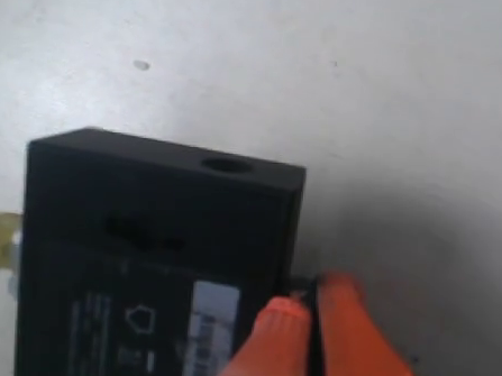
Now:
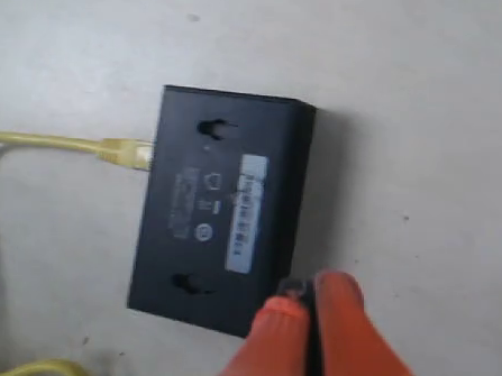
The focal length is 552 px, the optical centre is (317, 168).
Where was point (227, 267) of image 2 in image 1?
out of view
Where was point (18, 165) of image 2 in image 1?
out of view
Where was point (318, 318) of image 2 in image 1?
on the gripper
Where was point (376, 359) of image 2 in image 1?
on the gripper
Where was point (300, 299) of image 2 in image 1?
on the gripper
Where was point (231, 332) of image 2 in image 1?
out of view
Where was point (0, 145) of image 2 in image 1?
out of view
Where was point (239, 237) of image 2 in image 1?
out of view
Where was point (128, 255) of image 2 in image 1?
out of view
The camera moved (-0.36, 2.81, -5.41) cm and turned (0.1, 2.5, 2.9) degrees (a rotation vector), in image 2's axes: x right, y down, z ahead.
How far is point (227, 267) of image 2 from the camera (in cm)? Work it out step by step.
In image 1: out of view, so can't triangulate
Depth by eye ≈ 18.7 cm
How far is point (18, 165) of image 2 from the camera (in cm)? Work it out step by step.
In image 1: out of view, so can't triangulate
Depth by eye ≈ 25.1 cm
